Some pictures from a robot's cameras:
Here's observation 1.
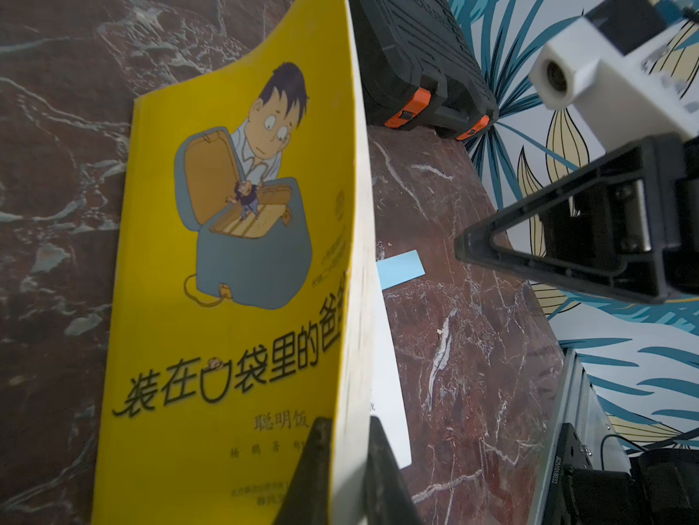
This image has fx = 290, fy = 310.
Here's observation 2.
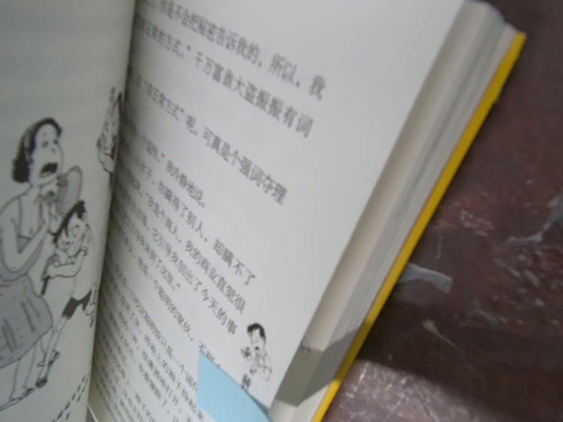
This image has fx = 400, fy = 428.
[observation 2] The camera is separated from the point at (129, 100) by 13 centimetres.
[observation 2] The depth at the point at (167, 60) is 12 centimetres.
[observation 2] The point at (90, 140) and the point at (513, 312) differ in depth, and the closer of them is the point at (513, 312).
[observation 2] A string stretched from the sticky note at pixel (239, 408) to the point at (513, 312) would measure 8 centimetres.
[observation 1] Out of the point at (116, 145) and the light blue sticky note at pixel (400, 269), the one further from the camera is the light blue sticky note at pixel (400, 269).
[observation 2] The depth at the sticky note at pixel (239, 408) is 11 centimetres.
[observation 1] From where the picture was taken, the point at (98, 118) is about 16 centimetres away.
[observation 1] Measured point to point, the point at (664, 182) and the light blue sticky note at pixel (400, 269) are 20 centimetres apart.
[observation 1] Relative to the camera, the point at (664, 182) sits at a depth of 12 centimetres.
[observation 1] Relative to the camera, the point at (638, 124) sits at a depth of 16 centimetres.
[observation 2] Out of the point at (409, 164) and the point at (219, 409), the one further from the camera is the point at (219, 409).
